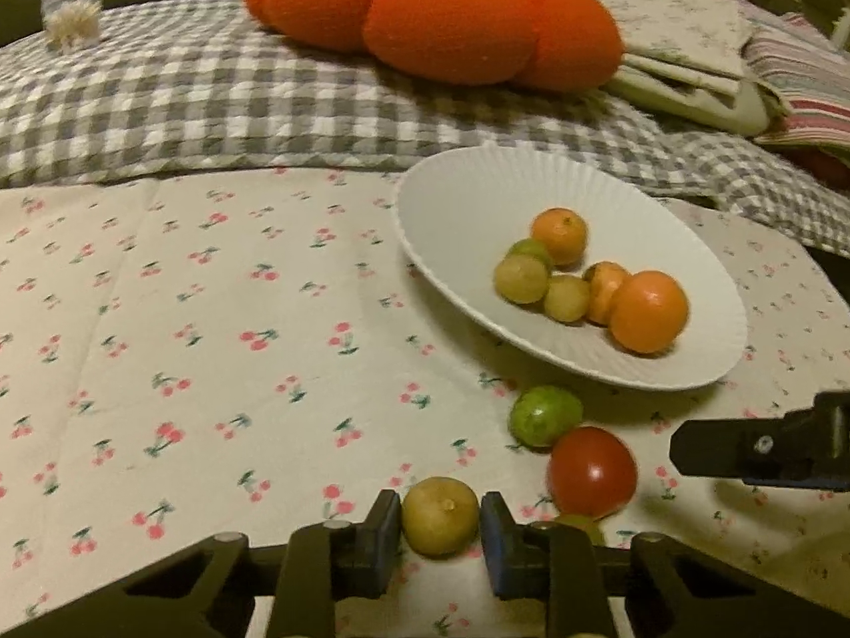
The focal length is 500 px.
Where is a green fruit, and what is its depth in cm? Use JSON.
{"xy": [545, 414], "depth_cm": 20.0}
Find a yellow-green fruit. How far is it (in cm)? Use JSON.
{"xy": [438, 515], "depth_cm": 15.2}
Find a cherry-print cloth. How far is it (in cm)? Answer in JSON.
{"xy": [181, 351], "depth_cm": 20.7}
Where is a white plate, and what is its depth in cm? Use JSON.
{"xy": [448, 203], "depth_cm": 27.3}
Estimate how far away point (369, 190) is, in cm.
31.2
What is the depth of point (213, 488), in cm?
17.2
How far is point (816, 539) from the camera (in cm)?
20.4
